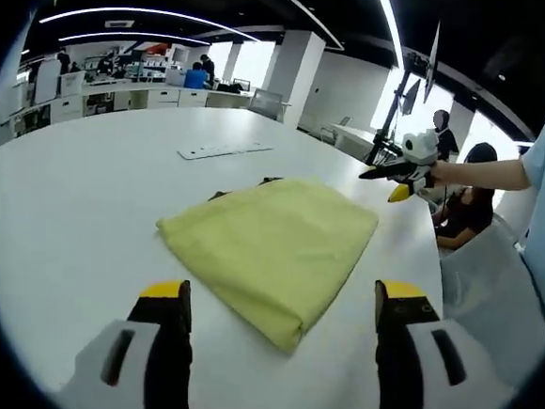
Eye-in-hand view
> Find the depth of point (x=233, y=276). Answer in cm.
18.8 centimeters.
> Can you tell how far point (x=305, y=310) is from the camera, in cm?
17.4 centimeters or so.
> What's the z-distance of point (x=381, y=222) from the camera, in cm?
Depth: 40.1 centimeters.
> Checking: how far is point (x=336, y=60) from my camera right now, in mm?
Somewhere near 3941 millimeters.
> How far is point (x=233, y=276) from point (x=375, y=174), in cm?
Looks like 37.6 centimeters.
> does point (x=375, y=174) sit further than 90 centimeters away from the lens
no
